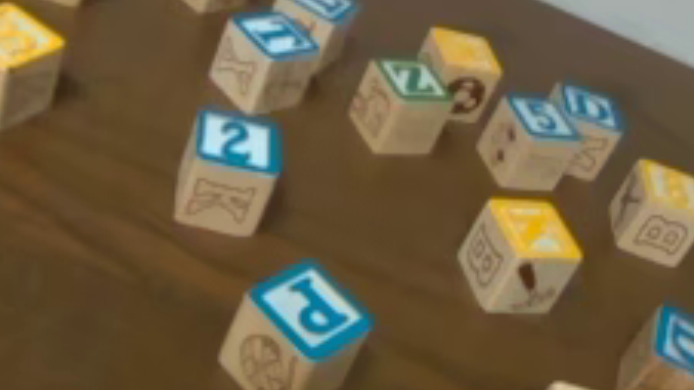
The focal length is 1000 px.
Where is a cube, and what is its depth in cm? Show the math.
Pixel: (302, 323)
Edges: (245, 388), (343, 290)
Size in the image = sqrt((343 - 245)^2 + (388 - 290)^2) = 139 px
Actual size ≈ 4.1 cm
Depth = focal length * actual size / size in the image = 1000 * 4.1 / 139 = 29.5 cm
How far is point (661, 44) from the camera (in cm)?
63.1
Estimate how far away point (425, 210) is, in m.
0.409
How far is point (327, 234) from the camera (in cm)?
37.4
